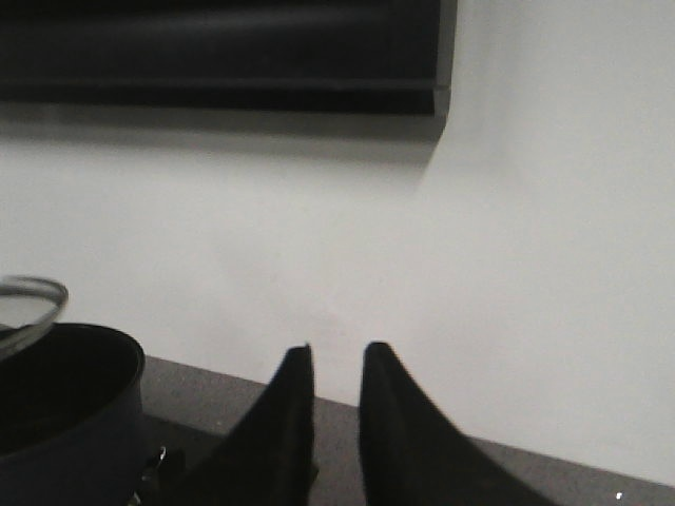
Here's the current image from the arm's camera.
Question: the depth at the surface at (466, 149)?
Options: 71.0 cm | 44.9 cm
Answer: 44.9 cm

Question: Is the separation between the surface at (456, 399) and the camera under 20 cm?
Options: Yes | No
Answer: No

Question: Determine whether the surface at (179, 364) is positioned farther from the camera than the surface at (258, 41).
Options: Yes | No
Answer: Yes

Question: The surface at (413, 130) and the surface at (20, 221): which one is nearer to the camera?
Options: the surface at (413, 130) | the surface at (20, 221)
Answer: the surface at (413, 130)

Question: Is the surface at (201, 202) at less than 96 cm from the camera?
Options: Yes | No
Answer: Yes

Question: Based on this photo, what's the distance between the surface at (258, 41) and the surface at (20, 221)?
Options: 9.5 cm | 4.4 cm | 20.7 cm | 45.0 cm
Answer: 45.0 cm

